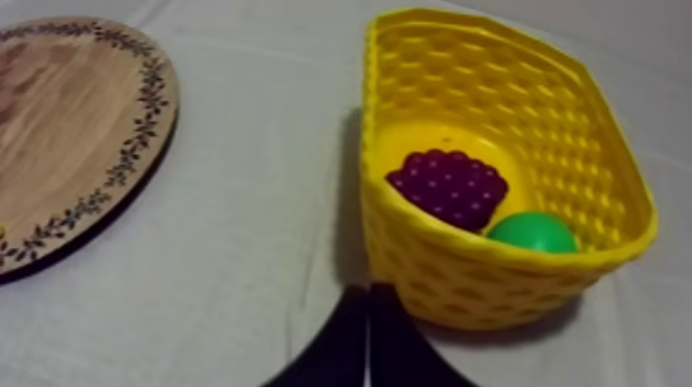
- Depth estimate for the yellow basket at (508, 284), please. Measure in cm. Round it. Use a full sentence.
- From where the picture was taken, the yellow basket at (508, 284) is about 23cm away.
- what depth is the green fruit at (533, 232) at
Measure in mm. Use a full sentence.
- The green fruit at (533, 232) sits 287mm from the camera.
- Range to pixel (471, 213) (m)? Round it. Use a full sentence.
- From the lens, pixel (471, 213) is about 0.31m away.
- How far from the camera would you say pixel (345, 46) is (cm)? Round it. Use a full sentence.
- The depth of pixel (345, 46) is 48cm.
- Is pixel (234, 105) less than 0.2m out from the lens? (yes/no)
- No.
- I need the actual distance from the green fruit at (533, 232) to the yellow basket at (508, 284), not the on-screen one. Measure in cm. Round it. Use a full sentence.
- The real-world distance between the green fruit at (533, 232) and the yellow basket at (508, 284) is approximately 7cm.
